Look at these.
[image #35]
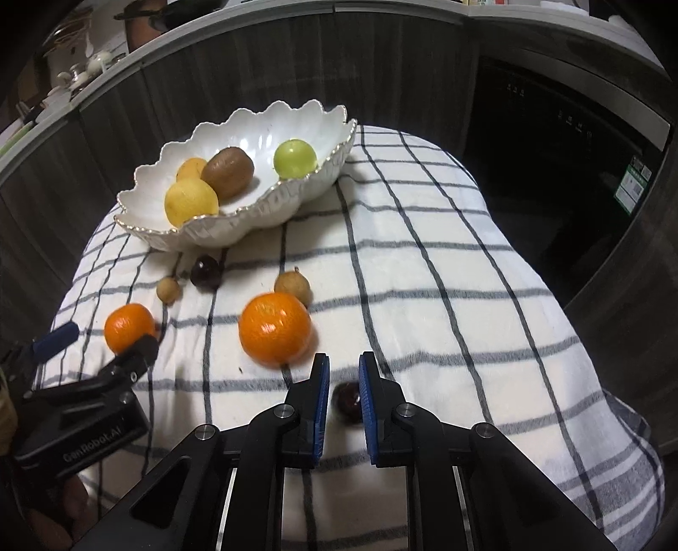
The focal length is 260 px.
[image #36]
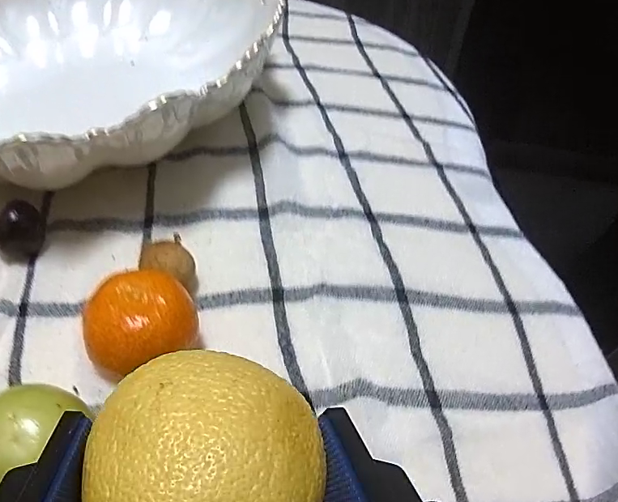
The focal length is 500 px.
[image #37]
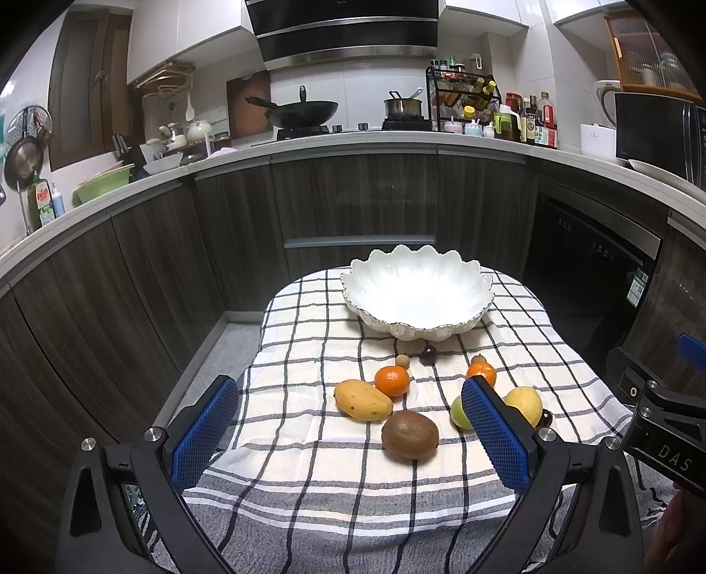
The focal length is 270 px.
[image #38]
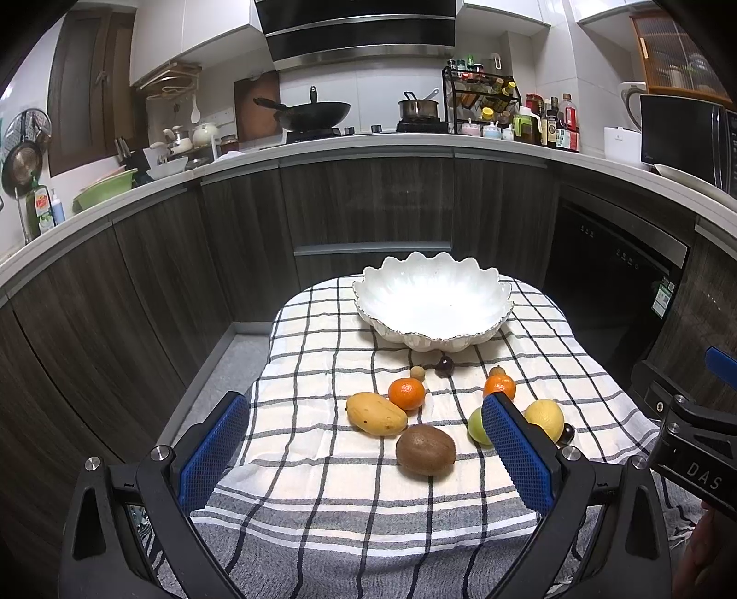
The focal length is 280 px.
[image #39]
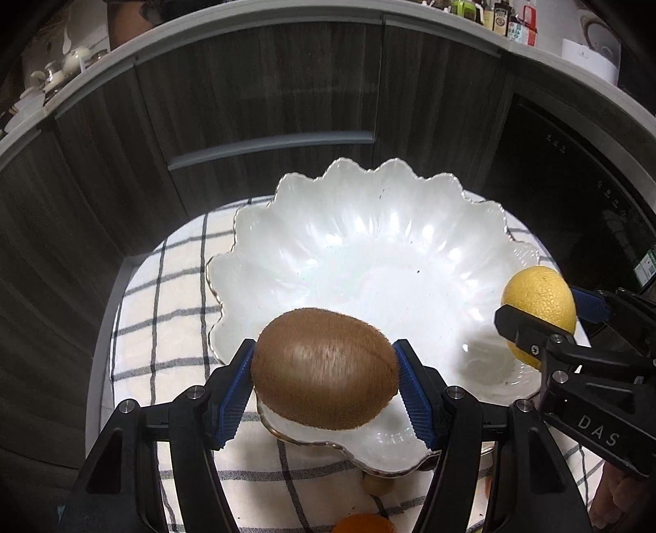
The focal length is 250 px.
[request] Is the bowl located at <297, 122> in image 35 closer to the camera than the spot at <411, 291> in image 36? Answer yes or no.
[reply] No
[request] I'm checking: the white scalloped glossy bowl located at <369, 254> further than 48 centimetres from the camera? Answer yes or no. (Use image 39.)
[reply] No
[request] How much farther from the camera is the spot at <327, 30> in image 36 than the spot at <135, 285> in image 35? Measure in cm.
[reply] 21.1 centimetres
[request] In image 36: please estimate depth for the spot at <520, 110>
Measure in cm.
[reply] 73.2 centimetres
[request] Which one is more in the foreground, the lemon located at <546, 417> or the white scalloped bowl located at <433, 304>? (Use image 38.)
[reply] The lemon
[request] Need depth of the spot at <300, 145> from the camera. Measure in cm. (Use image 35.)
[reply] 24.5 centimetres
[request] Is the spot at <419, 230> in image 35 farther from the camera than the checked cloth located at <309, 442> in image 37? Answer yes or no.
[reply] No
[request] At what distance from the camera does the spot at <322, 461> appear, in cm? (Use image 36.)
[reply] 10.2 centimetres
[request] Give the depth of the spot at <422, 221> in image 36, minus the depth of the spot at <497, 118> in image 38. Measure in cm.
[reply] -65.4 centimetres
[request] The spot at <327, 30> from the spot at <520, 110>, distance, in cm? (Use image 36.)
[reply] 44.8 centimetres
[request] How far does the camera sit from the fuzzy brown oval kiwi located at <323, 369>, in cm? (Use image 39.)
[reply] 8.3 centimetres
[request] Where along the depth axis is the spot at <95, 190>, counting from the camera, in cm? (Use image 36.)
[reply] 25.9 centimetres
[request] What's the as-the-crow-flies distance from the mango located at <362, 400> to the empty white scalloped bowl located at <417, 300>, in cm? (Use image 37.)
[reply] 28.2 centimetres
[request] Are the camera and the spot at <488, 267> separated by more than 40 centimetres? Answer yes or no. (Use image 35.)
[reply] No
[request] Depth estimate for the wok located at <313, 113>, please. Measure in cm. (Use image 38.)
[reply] 89.0 centimetres
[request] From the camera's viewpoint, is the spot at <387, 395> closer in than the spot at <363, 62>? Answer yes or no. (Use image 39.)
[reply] Yes
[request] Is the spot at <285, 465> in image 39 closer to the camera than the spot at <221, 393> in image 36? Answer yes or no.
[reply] No
